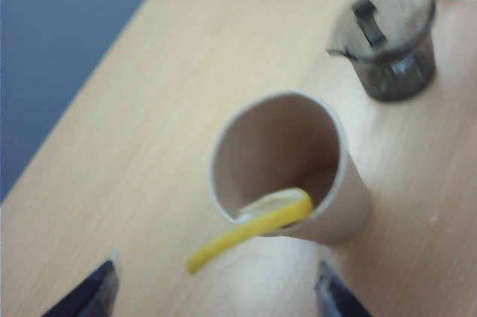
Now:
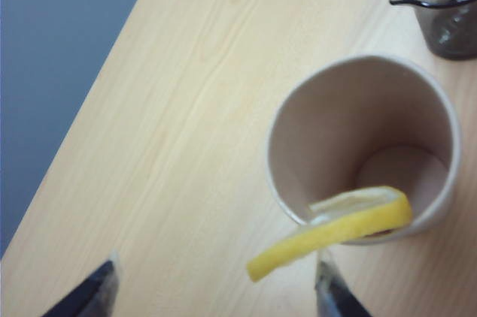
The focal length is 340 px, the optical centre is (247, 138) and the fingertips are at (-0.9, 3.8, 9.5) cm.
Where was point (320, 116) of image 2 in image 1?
[259, 138]
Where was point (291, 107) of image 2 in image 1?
[234, 129]
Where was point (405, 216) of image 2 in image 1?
[306, 211]
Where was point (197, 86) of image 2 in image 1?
[174, 103]
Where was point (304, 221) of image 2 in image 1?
[234, 220]
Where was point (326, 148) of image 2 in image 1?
[266, 166]
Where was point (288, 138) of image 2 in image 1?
[231, 155]
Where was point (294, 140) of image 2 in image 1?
[236, 157]
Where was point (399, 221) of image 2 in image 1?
[300, 216]
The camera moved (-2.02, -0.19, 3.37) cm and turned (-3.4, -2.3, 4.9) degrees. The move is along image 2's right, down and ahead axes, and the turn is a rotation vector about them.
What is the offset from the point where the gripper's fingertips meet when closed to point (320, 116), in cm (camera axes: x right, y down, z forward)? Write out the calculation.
Match in image 1: (259, 138)
Lens distortion: small
With the camera's turn undone = (259, 138) rotated by (3.4, 2.3, -4.9) degrees = (272, 116)
Disparity in x = 272 − 320 = -48 px
Pixels from centre = 272 − 247 = 25 px
Depth = (focal length × move right − pixels from centre × move ahead) ÷ disparity = (340 × (-2.02) − 25 × 3.37) ÷ (-48) = (-686.8 − 84.25) ÷ (-48) = -771.05 ÷ (-48) = 16.1 cm
Right of the camera = (x − centre x) × depth ÷ focal length = (320 − 247) × 16.1 ÷ 340 = 3.5 cm
Down from the camera = (y − centre y) × depth ÷ focal length = (116 − 138) × 16.1 ÷ 340 = -1.0 cm
Offset = (right, down, depth) − fingertips = (3.5, -1.0, 16.1) − (-0.9, 3.8, 9.5) = (4.4, -4.8, 6.6) cm
Between the fingers? no
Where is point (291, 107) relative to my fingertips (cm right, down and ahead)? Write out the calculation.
Match in image 1: (234, 129)
Lens distortion: small
With the camera's turn undone = (234, 129) rotated by (3.4, 2.3, -4.9) degrees = (246, 109)
Disparity in x = 246 − 291 = -45 px
Pixels from centre = 246 − 247 = -1 px
Depth = (focal length × move right − pixels from centre × move ahead) ÷ disparity = (340 × (-2.02) − (-1) × 3.37) ÷ (-45) = (-686.8 − (-3.37)) ÷ (-45) = -683.43 ÷ (-45) = 15.2 cm
Right of the camera = (x − centre x) × depth ÷ focal length = (291 − 247) × 15.2 ÷ 340 = 2.0 cm
Down from the camera = (y − centre y) × depth ÷ focal length = (107 − 138) × 15.2 ÷ 340 = -1.4 cm
Offset = (right, down, depth) − fingertips = (2.0, -1.4, 15.2) − (-0.9, 3.8, 9.5) = (2.9, -5.2, 5.7) cm
Between the fingers? no
